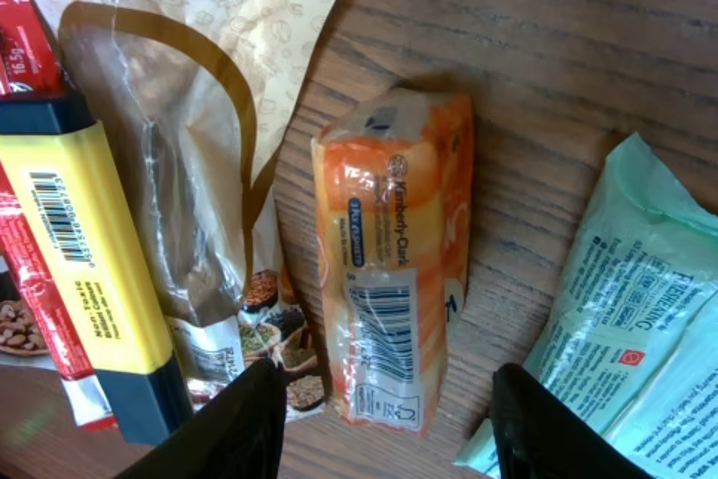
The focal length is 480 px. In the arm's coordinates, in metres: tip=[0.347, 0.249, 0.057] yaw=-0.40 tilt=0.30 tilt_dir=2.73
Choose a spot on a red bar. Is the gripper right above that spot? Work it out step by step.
Red bar: pixel (11, 11)
Where the gripper would land: (407, 349)
Offset right in the picture ≈ -0.107 m
Offset up in the picture ≈ 0.066 m
Picture right, in the arm's axes = (cos(yaw), sin(yaw)) = (cos(-0.40), sin(-0.40)) = (0.921, -0.389)
Picture up, in the arm's axes = (-sin(yaw), cos(yaw)) = (0.389, 0.921)
Move = offset right × picture right + offset up × picture up = -0.107 × (0.921, -0.389) + 0.066 × (0.389, 0.921) = (-0.073, 0.102) m
Target = tip + move = (0.347, 0.249) + (-0.073, 0.102) = (0.274, 0.351) m
Distance to move = √((-0.073)² + 0.102²) = 0.125 m
Lined up (within 0.02 m)? 0.125 ≥ 0.02, so no
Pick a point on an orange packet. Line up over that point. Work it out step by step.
Orange packet: pixel (390, 256)
Where the gripper would land: (407, 349)
Offset right in the picture ≈ -0.004 m
Offset up in the picture ≈ 0.022 m
Picture right, in the arm's axes = (cos(yaw), sin(yaw)) = (cos(-0.40), sin(-0.40)) = (0.921, -0.389)
Picture up, in the arm's axes = (-sin(yaw), cos(yaw)) = (0.389, 0.921)
Move = offset right × picture right + offset up × picture up = -0.004 × (0.921, -0.389) + 0.022 × (0.389, 0.921) = (0.005, 0.022) m
Target = tip + move = (0.347, 0.249) + (0.005, 0.022) = (0.352, 0.271) m
Distance to move = √(0.005² + 0.022²) = 0.023 m
Already lined up (within 0.02 m)? 0.023 ≥ 0.02, so no
